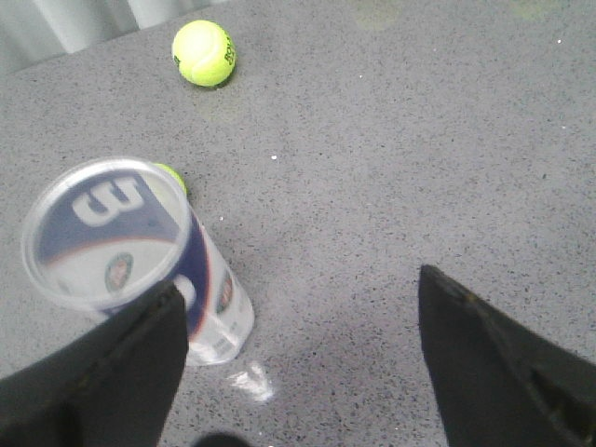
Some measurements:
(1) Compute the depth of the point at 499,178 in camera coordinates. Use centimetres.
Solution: The point at 499,178 sits about 43.7 centimetres away.
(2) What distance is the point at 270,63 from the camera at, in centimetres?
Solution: 54.3 centimetres or so.
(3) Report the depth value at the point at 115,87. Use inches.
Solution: It's 21.5 inches away.
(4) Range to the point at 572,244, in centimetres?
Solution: Roughly 39.8 centimetres.
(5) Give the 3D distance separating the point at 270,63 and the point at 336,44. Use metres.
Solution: I get 0.083 metres.
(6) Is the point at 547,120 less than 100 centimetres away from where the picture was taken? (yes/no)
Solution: Yes.
